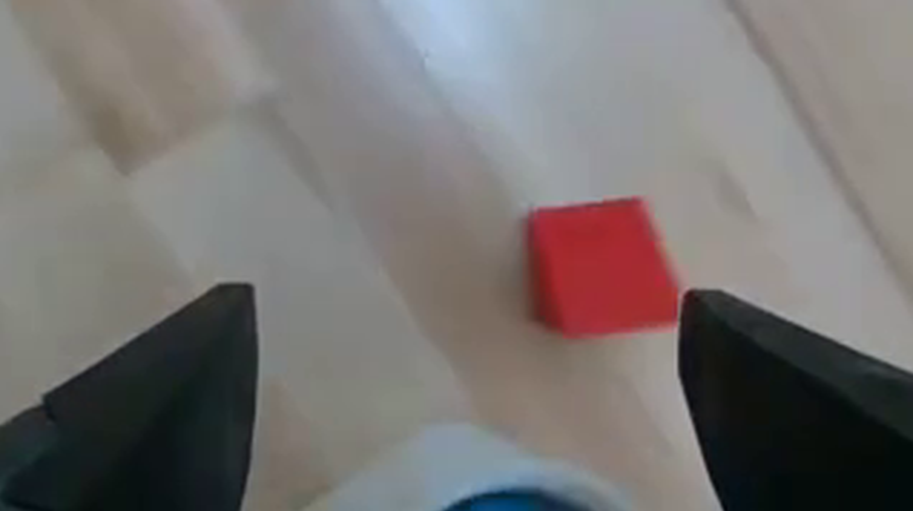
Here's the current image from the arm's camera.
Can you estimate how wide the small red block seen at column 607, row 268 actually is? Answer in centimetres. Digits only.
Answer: 3.4
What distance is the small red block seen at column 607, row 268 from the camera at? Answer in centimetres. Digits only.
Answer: 22.5
